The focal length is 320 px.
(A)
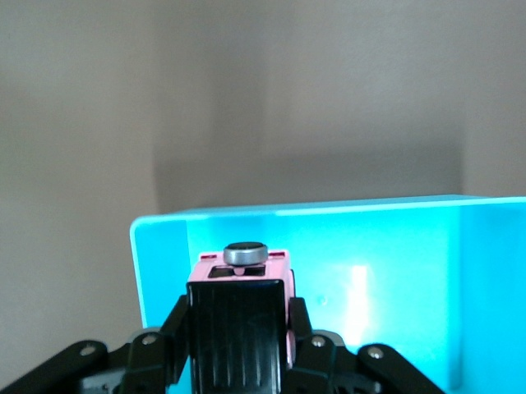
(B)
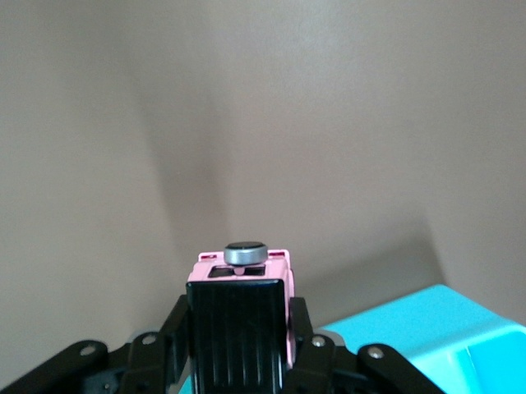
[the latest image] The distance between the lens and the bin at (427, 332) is 0.253 metres.
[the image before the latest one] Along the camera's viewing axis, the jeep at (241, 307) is 0.141 metres out.
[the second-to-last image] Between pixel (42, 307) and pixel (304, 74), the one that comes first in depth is pixel (304, 74).
